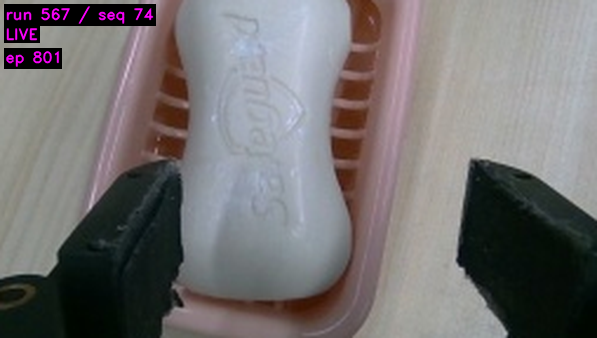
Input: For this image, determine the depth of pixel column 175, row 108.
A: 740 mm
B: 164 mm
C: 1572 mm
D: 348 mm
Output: B
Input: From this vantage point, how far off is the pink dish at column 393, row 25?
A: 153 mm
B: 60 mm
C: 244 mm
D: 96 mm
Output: A
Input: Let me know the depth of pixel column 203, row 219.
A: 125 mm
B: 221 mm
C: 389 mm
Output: A
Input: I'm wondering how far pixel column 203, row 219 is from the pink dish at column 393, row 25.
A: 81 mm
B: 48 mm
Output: A
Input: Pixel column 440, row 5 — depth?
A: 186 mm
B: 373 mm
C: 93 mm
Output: A
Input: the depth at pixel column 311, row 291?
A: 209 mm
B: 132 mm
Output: B
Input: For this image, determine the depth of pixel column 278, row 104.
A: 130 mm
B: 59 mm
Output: A
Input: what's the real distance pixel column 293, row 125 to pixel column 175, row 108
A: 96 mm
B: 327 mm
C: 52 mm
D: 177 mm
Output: C
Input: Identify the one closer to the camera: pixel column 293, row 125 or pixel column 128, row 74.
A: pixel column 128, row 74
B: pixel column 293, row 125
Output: B
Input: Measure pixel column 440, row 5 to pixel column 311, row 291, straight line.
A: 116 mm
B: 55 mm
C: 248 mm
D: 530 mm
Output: A
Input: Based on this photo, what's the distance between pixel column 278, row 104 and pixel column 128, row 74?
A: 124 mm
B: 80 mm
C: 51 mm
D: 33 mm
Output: C
